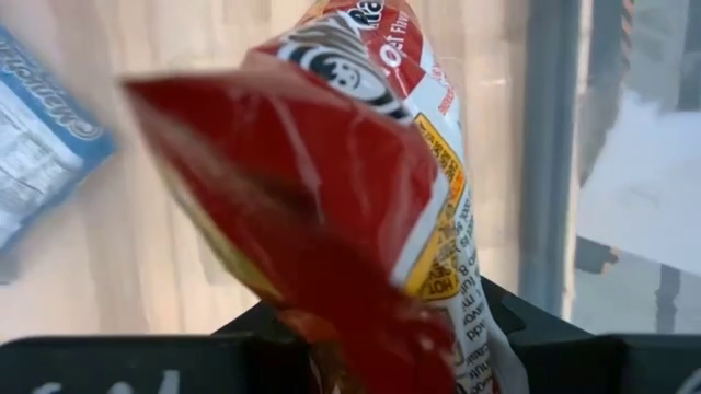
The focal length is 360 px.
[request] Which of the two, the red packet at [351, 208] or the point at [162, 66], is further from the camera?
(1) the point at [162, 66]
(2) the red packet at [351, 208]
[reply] 1
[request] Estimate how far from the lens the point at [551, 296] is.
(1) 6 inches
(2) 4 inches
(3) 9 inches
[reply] 3
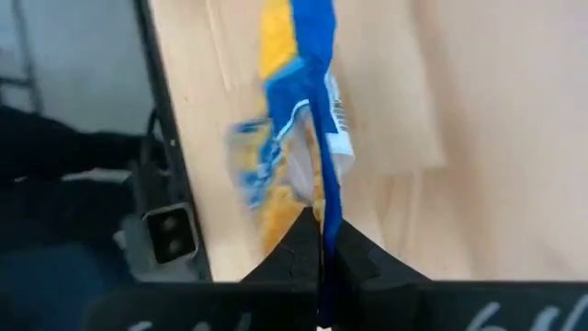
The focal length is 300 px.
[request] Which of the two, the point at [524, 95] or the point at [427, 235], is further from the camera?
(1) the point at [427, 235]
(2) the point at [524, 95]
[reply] 1
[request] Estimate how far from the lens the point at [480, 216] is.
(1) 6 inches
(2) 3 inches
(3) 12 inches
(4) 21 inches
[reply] 1
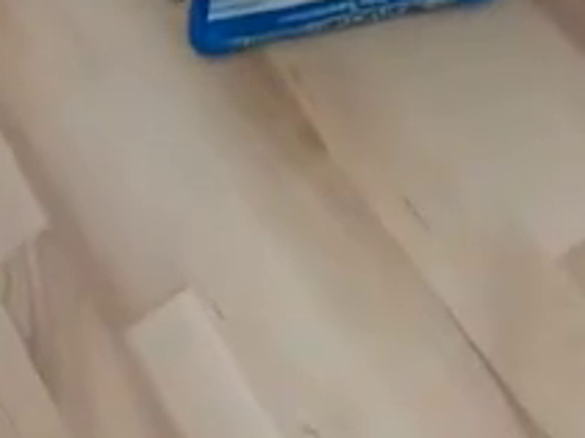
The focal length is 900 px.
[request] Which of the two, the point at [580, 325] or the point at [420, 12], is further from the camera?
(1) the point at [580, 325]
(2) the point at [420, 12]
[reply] 2
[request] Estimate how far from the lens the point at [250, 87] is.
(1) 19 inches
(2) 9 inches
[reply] 1
